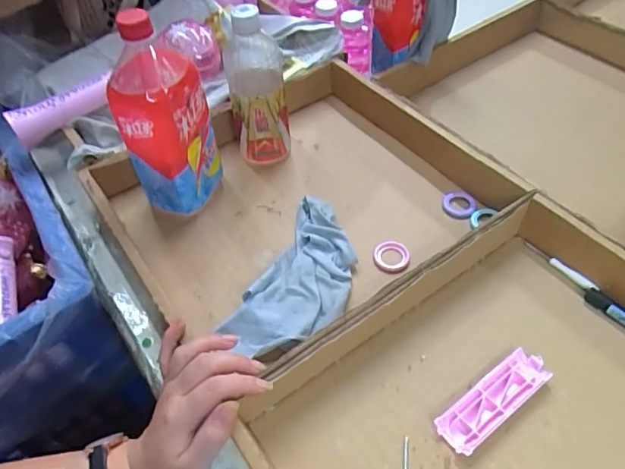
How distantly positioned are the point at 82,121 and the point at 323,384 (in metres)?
0.439

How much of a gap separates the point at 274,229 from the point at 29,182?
1.023 feet

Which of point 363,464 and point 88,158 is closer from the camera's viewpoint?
point 363,464

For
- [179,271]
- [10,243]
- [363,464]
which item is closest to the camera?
[363,464]

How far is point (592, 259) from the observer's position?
484 millimetres

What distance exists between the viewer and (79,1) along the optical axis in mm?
741

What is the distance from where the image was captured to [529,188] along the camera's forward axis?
0.525m

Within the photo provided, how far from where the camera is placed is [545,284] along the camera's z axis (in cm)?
50.6

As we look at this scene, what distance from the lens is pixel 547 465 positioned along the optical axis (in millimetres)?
394

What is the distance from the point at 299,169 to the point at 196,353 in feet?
0.991

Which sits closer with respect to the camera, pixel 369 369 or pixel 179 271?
pixel 369 369

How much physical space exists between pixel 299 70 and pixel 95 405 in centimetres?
52.5

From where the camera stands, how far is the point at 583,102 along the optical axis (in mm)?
680

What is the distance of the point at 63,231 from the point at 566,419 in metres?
0.535

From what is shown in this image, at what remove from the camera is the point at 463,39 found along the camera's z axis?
2.332ft

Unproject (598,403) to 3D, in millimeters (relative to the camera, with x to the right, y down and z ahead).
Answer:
(241, 142, 420)

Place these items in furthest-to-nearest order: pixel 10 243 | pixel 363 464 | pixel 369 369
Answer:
pixel 10 243
pixel 369 369
pixel 363 464

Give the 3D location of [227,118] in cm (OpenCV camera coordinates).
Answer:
(-11.0, -15.0, 64.9)

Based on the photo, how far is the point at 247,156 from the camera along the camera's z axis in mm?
647

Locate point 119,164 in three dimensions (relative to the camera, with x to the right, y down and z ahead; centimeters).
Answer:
(-23.1, -8.4, 59.7)

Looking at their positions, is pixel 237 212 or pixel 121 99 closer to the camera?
pixel 121 99

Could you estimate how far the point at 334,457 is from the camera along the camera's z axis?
40.4 centimetres

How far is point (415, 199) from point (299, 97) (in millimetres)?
240
